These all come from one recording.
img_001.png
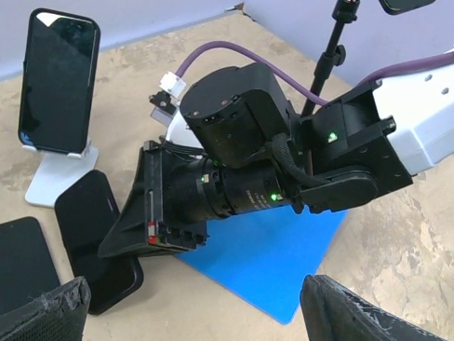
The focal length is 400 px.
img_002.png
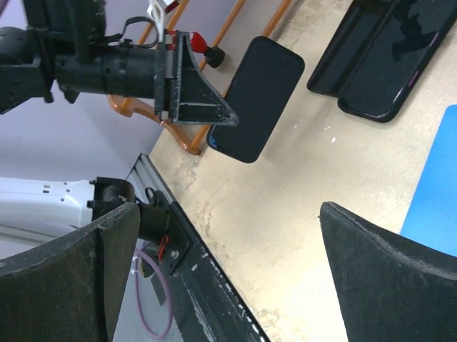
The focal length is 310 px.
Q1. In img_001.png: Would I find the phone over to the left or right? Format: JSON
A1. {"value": "left"}

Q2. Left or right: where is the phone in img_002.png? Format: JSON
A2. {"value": "right"}

